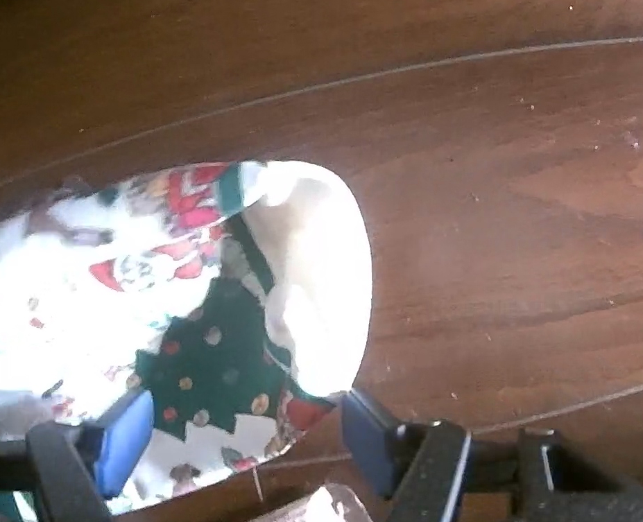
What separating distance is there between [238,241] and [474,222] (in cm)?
9.5

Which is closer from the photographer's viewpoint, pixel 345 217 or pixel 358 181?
pixel 345 217

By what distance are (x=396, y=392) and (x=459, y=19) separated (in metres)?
0.15

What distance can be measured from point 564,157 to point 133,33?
0.19m

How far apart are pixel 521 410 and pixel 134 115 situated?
20.5 centimetres

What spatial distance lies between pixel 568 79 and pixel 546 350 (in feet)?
0.36

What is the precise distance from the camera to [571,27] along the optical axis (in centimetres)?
18.6

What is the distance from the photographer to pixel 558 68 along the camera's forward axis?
0.19 m

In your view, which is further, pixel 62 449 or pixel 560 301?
pixel 560 301

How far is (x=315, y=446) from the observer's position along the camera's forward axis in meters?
0.21

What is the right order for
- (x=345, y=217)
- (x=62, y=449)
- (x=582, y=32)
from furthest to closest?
(x=582, y=32)
(x=345, y=217)
(x=62, y=449)

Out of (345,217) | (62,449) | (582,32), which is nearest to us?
(62,449)

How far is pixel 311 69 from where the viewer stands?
196 millimetres

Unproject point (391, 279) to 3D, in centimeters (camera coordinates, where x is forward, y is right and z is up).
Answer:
(20.1, 2.7, -0.7)

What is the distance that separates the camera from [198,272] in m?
0.15

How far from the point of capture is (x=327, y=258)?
15.0 centimetres

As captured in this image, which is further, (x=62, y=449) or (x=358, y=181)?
(x=358, y=181)

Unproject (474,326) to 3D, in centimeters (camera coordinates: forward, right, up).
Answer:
(19.9, 6.1, -2.6)

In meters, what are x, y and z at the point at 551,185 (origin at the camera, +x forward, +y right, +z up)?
(0.193, 0.093, 0.030)

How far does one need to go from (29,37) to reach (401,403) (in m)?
0.24

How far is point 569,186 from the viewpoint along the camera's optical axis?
192 mm

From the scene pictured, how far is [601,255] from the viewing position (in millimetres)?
193

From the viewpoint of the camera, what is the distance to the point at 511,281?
0.20 meters
